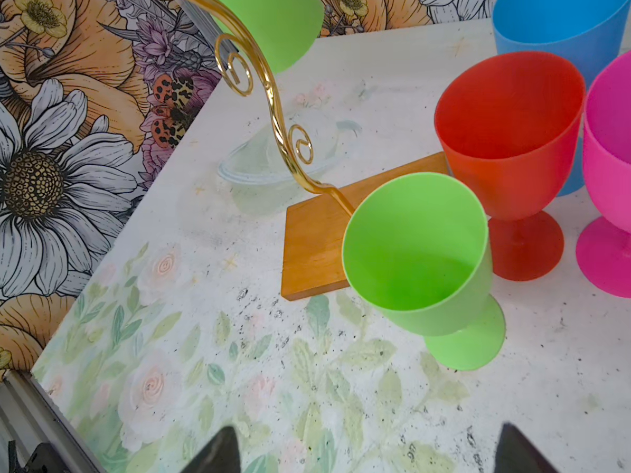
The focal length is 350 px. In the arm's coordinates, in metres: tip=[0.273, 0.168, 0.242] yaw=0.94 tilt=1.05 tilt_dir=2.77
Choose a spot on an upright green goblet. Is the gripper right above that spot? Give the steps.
Upright green goblet: at (417, 258)
Going straight down, the gripper lands at: (486, 457)
Error right in the image ≈ -0.015 m
Error up in the image ≈ 0.119 m
Image right, in the arm's axes = (cos(yaw), sin(yaw)) = (cos(0.94), sin(0.94)) = (0.590, 0.808)
Image up, in the arm's axes = (-sin(yaw), cos(yaw)) = (-0.808, 0.590)
Move = error right × image right + error up × image up = -0.015 × (0.590, 0.808) + 0.119 × (-0.808, 0.590) = (-0.105, 0.058) m
Target = tip + move = (0.273, 0.168) + (-0.105, 0.058) = (0.168, 0.226) m
Distance to move = √((-0.105)² + 0.058²) = 0.120 m
Lined up (within 0.02 m)? 0.120 ≥ 0.02, so no
